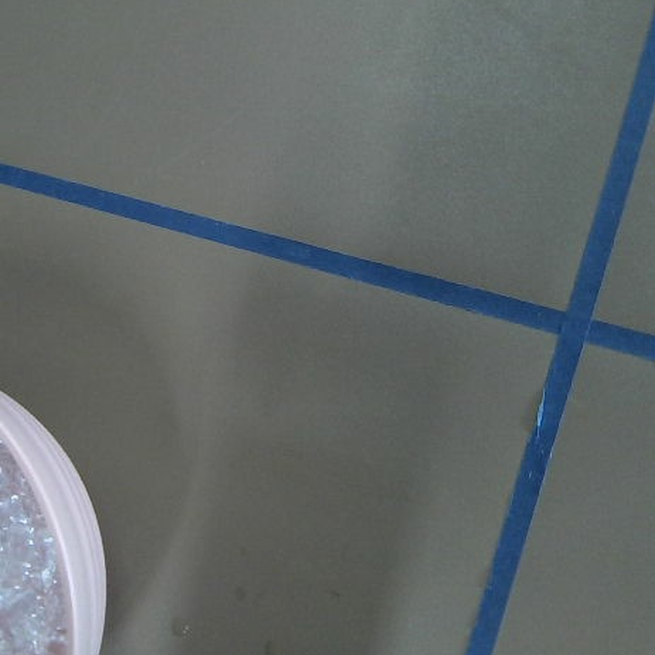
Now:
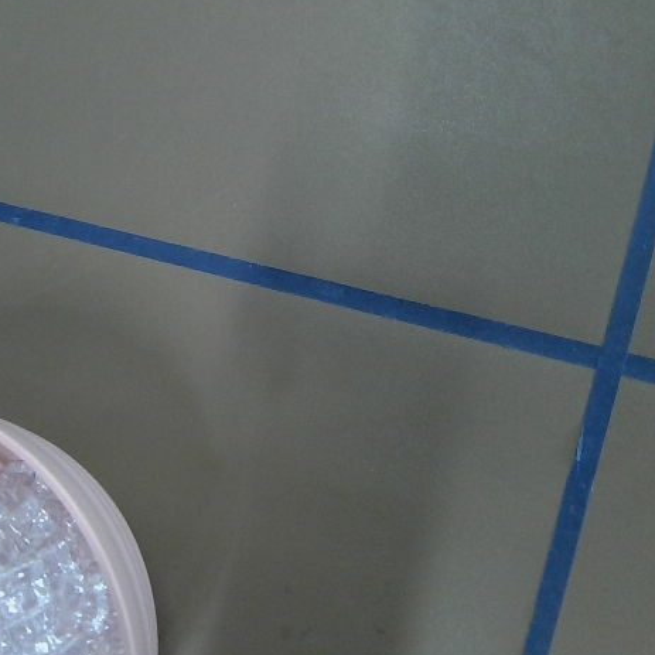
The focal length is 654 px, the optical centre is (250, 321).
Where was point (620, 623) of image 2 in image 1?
[574, 589]
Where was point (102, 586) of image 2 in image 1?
[51, 539]
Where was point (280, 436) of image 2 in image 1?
[241, 396]
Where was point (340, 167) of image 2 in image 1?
[310, 126]
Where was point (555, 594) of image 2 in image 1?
[510, 560]
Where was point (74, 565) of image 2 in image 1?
[27, 519]
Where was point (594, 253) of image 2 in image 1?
[562, 218]
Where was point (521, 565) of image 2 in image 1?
[477, 529]
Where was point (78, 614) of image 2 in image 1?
[27, 566]
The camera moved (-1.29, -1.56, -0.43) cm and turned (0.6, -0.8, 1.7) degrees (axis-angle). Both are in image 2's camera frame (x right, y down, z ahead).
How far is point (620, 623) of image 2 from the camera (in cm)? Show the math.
In image 1: (574, 589)
Lens distortion: small
Without the rotation = (574, 589) rotated by (-0.6, 0.8, -1.7) degrees = (595, 589)
Parallax in y = 589 - 623 = -34 px
Pixels from centre = 589 - 321 = 268 px
Depth = (focal length * move down - pixels from centre * move ahead) / parallax = (654 * (-1.56) - 268 * (-0.43)) / (-34) = (-1020.24 - (-115.24)) / (-34) = -905 / (-34) = 26.6 cm
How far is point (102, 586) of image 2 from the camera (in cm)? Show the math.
In image 1: (51, 539)
Lens distortion: small
Without the rotation = (51, 539) rotated by (-0.6, 0.8, -1.7) degrees = (67, 551)
Parallax in x = 67 - 102 = -35 px
Pixels from centre = 67 - 250 = -183 px
Depth = (focal length * move right - pixels from centre * move ahead) / parallax = (654 * (-1.29) - (-183) * (-0.43)) / (-35) = (-843.66 - 78.69) / (-35) = -922.35 / (-35) = 26.4 cm
